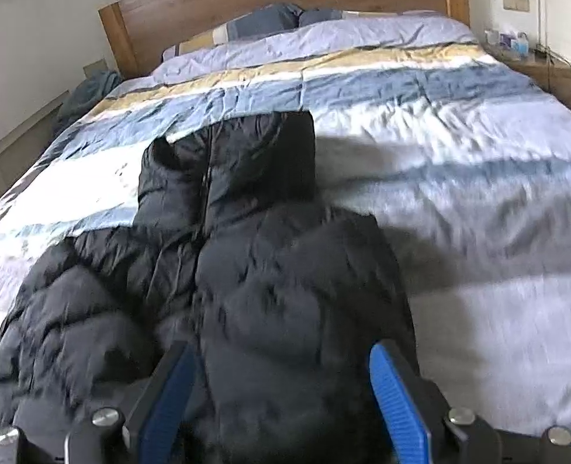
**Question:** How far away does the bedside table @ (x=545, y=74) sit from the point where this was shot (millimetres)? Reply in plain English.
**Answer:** I'd say 1234 millimetres.

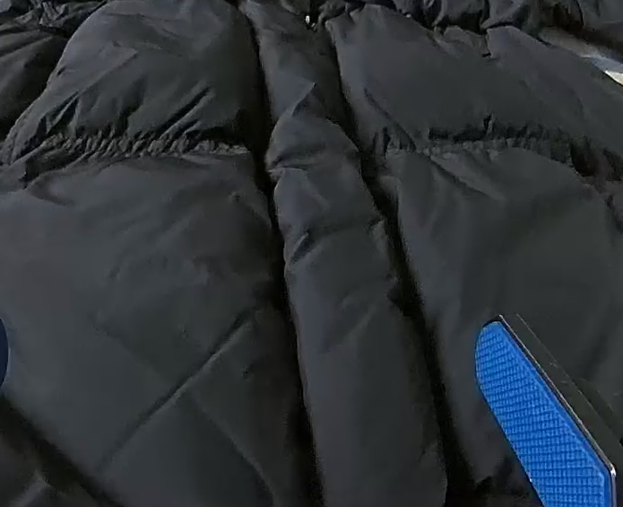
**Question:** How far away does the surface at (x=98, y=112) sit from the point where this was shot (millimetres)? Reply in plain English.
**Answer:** I'd say 231 millimetres.

